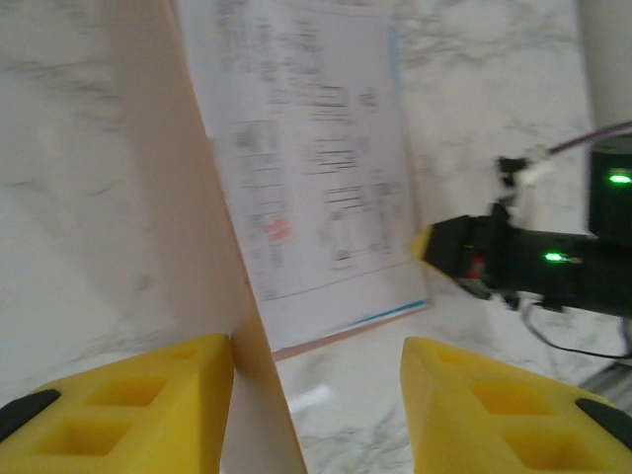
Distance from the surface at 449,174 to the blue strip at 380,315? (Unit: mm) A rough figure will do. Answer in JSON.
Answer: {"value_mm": 178}
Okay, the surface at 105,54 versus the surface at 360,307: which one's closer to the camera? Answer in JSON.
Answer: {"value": "surface at 105,54"}
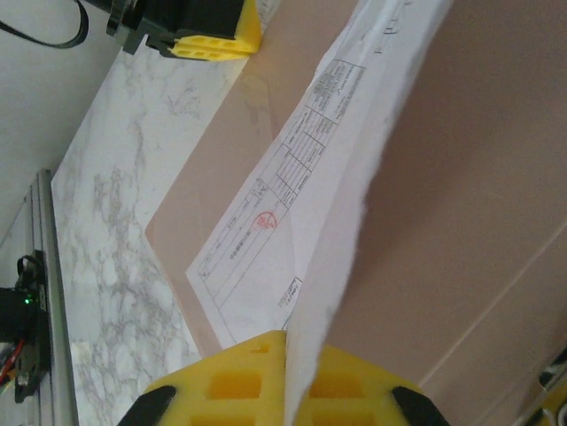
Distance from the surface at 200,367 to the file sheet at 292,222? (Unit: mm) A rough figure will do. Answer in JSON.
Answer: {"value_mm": 131}
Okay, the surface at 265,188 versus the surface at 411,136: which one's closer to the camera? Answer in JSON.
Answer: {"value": "surface at 411,136"}
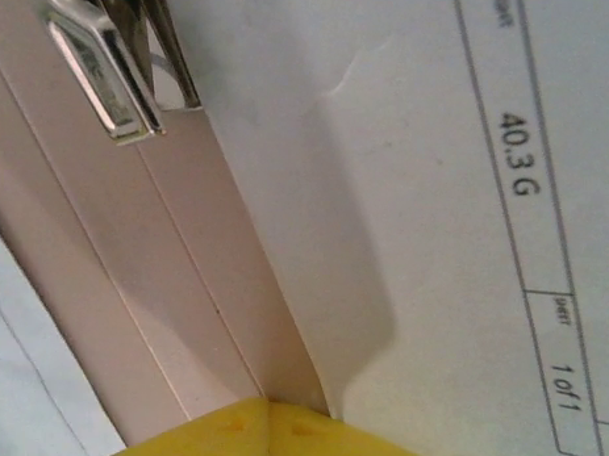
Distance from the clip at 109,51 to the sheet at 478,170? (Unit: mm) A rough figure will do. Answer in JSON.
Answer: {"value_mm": 41}
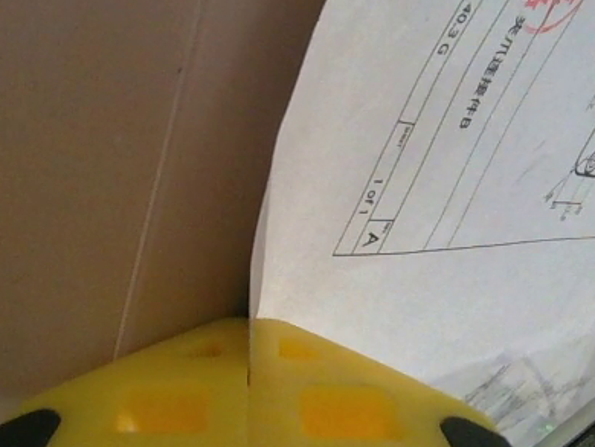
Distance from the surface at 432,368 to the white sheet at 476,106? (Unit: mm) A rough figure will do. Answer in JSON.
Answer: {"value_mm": 81}
